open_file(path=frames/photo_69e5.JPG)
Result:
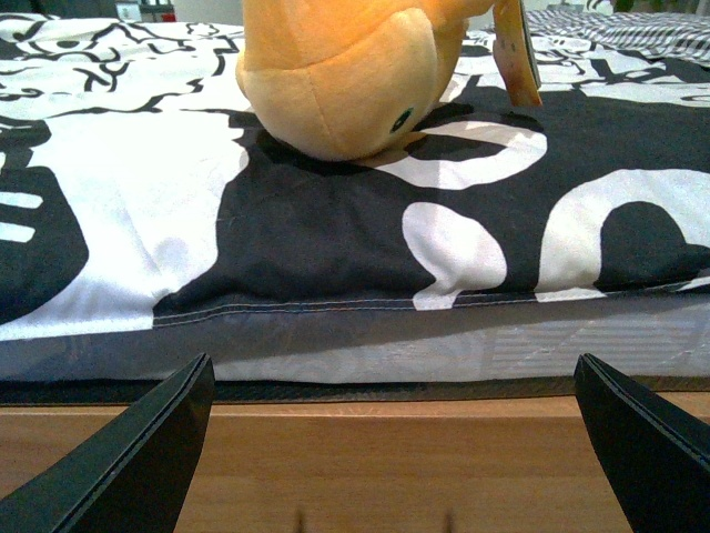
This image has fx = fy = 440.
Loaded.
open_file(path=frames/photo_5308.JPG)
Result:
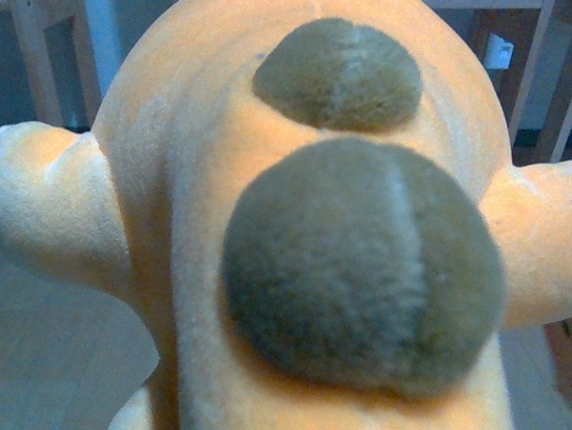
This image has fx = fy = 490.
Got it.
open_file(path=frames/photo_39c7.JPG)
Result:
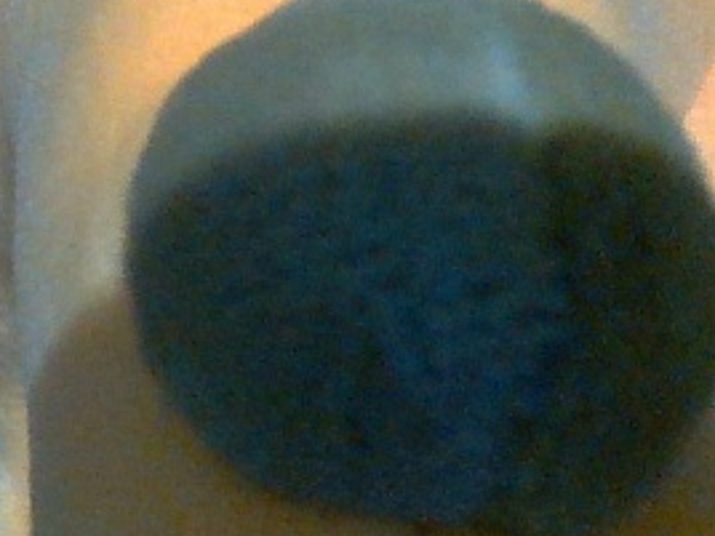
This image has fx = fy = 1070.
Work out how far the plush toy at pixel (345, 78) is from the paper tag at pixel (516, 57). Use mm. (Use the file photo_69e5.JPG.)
It's about 158 millimeters.
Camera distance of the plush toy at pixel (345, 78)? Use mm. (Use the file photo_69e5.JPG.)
183 millimeters.
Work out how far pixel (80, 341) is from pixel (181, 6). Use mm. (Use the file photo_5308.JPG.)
Around 786 millimeters.
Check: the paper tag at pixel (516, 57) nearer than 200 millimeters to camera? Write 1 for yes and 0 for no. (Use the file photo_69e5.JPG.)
0
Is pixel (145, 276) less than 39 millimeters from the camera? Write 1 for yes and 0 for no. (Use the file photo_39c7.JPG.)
0
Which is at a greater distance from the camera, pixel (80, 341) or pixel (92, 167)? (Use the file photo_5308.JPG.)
It's pixel (80, 341).
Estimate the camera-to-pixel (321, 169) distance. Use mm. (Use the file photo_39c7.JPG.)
About 50 millimeters from the camera.
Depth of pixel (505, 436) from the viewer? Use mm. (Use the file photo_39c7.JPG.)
Its depth is about 51 millimeters.
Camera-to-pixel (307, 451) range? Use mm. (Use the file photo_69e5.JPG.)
The camera is 244 millimeters from pixel (307, 451).
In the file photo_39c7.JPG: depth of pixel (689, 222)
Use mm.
Its depth is about 54 millimeters.
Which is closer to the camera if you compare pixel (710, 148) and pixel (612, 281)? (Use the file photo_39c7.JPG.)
Pixel (612, 281) is in front.
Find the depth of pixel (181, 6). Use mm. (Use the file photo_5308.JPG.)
About 121 millimeters.
